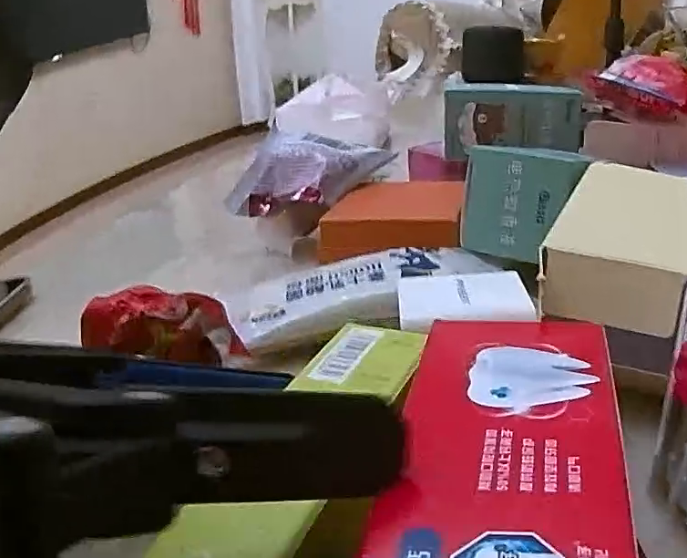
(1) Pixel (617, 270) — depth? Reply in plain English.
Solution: It's 140mm away.
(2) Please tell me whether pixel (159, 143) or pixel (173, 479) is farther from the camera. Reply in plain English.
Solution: Pixel (159, 143), by depth.
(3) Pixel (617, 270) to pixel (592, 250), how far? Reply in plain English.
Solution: About 9mm.
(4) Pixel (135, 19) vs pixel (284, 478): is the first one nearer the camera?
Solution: no
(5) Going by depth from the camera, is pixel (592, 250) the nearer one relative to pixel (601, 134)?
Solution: yes
